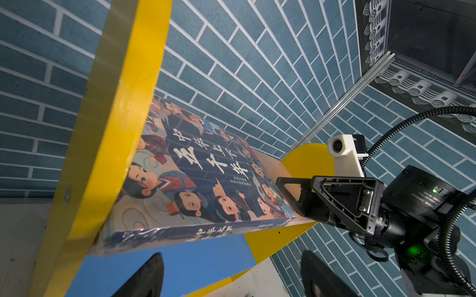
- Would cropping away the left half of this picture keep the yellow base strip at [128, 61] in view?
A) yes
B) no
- B)
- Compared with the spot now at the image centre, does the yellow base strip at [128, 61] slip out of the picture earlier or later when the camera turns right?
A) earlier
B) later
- A)
